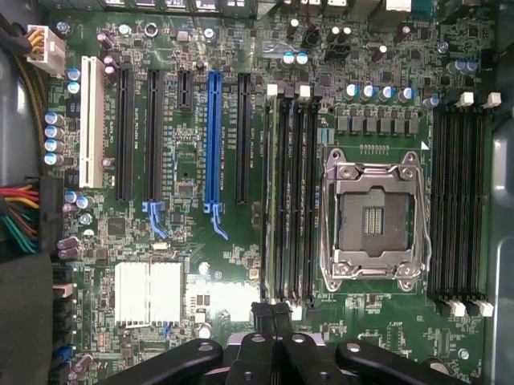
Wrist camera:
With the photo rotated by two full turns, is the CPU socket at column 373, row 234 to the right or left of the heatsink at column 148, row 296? right
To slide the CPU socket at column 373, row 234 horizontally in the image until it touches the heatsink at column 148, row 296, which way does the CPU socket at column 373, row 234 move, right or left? left
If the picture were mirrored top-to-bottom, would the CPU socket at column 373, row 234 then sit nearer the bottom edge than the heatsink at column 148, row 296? yes
